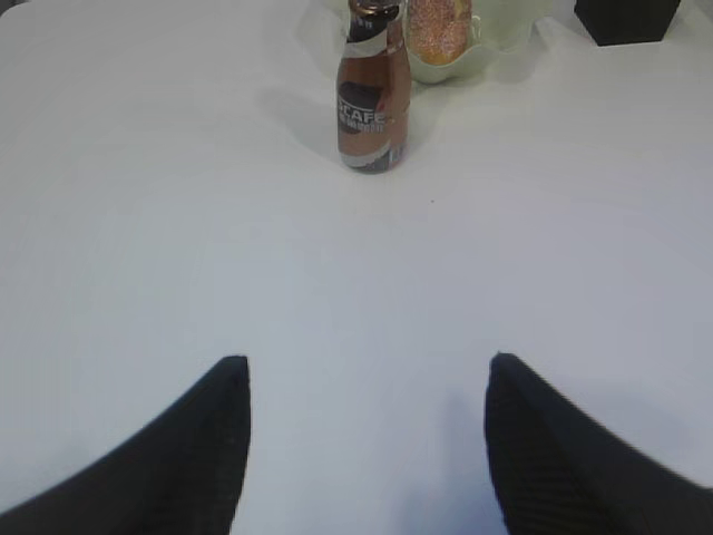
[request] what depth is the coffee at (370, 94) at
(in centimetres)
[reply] Somewhere near 39.8 cm.
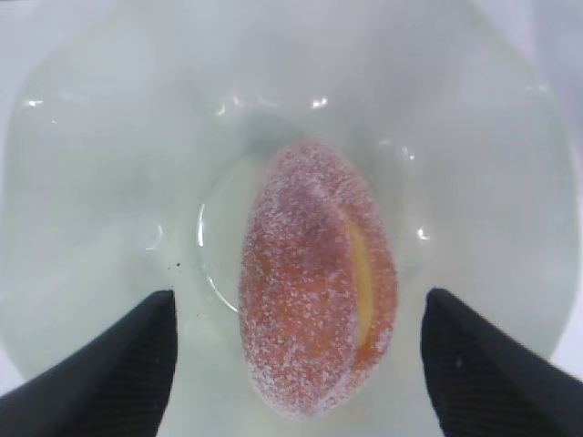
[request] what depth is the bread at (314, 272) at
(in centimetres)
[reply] Somewhere near 16.3 cm.
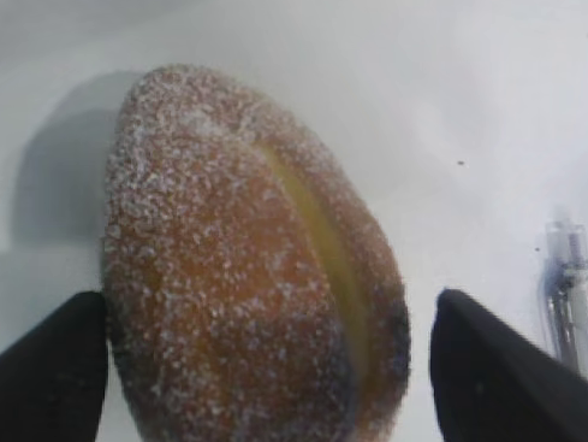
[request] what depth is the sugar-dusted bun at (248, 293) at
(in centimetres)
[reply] Somewhere near 10.0 cm.
